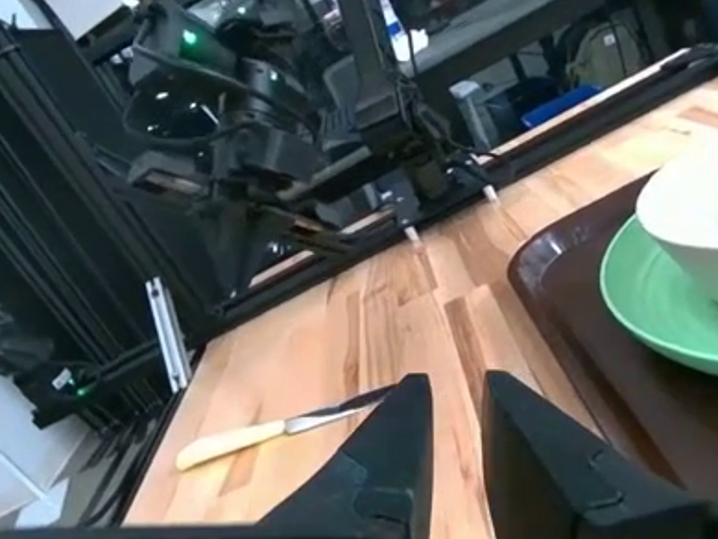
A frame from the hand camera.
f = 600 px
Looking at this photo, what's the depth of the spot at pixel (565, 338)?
That's 39.8 cm.
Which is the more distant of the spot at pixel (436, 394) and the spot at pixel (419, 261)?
The spot at pixel (419, 261), I'd say.
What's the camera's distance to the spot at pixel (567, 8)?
Its depth is about 103.1 cm.
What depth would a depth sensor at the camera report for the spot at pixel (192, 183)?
It's roughly 48.4 cm from the lens.
